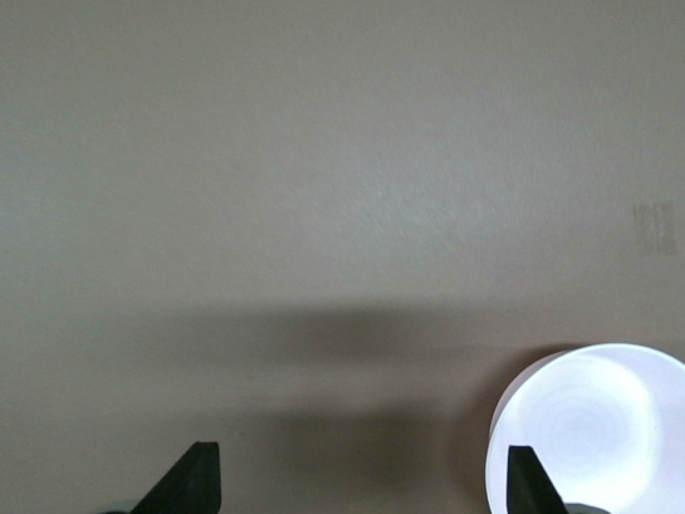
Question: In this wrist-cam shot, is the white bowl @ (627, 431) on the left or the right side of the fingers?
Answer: right

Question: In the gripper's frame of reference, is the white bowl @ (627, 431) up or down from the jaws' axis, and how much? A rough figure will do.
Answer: 4 cm down

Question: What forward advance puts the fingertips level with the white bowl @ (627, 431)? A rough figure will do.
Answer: 10 cm

